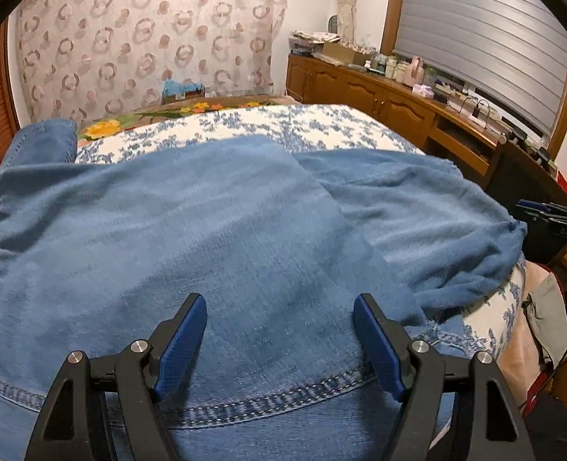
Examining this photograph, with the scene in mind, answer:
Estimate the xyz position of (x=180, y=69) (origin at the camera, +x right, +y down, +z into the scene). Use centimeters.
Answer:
(-79.3, -126.1, 148.5)

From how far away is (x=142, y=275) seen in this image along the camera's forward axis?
0.122m

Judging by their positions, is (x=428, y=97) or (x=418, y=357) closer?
(x=418, y=357)

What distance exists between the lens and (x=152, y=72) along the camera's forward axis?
138.1 centimetres

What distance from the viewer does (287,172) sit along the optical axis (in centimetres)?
19.7

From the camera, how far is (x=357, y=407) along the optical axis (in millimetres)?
87

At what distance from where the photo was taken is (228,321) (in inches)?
4.51

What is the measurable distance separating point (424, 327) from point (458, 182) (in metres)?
0.218

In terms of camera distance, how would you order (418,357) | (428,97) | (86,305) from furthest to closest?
1. (428,97)
2. (86,305)
3. (418,357)

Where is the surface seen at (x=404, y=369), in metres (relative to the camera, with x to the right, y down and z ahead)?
(0.040, 0.045, 0.063)

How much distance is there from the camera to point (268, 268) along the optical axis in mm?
139

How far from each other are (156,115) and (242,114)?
975mm

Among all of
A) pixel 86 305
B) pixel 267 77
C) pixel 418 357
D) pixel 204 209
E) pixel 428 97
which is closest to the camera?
pixel 418 357

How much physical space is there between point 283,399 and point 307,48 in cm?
219.4

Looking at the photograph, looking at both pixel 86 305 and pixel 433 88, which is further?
pixel 433 88

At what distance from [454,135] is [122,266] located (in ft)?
4.611

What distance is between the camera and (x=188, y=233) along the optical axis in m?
0.148

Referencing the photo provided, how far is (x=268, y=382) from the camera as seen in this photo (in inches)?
3.77

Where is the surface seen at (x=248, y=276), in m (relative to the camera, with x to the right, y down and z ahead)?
(-0.019, 0.026, 0.134)

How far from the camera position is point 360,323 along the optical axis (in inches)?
4.22

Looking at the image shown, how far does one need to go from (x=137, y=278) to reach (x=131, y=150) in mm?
223

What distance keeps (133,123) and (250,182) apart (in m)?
1.145
